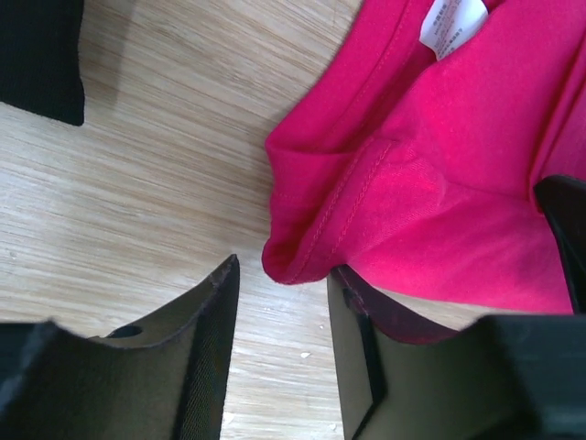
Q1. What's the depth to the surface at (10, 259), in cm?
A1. about 13.3 cm

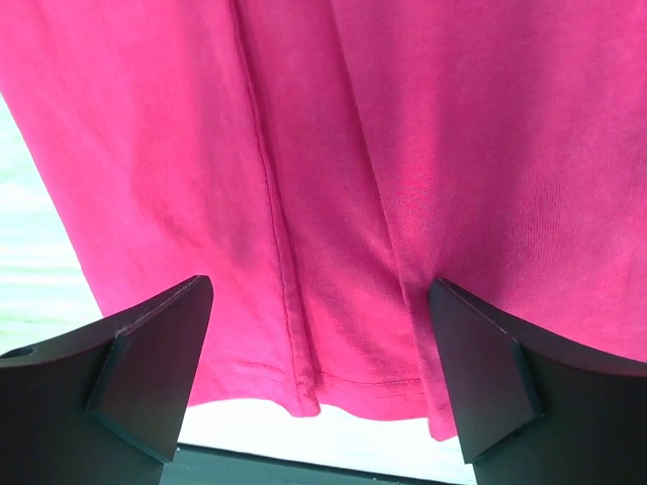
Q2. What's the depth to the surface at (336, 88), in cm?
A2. about 12.4 cm

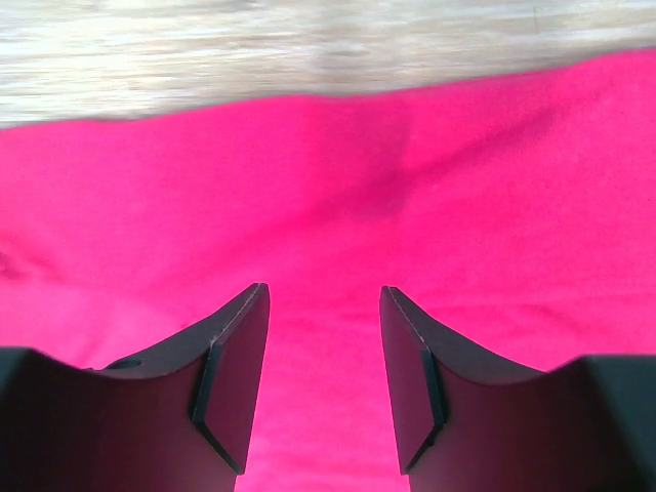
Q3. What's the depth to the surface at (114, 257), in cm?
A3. about 24.8 cm

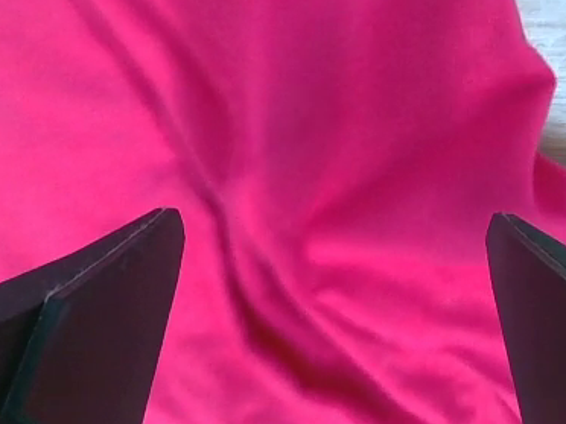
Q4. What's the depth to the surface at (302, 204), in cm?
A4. about 20.1 cm

